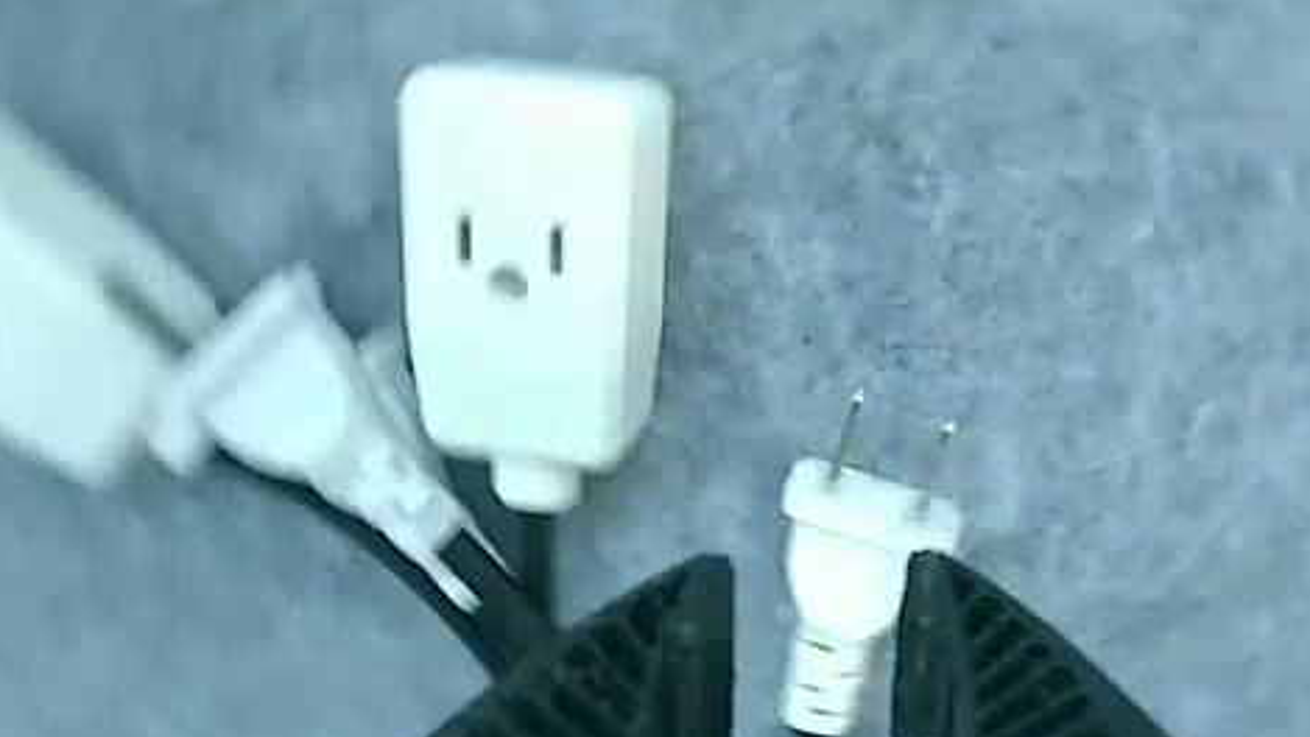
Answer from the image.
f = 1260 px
The overall length of the socket works out to 2.3 inches.
The true width of the socket is 1.3 inches.
From the viewpoint of this photo, the socket is 6.1 inches away.
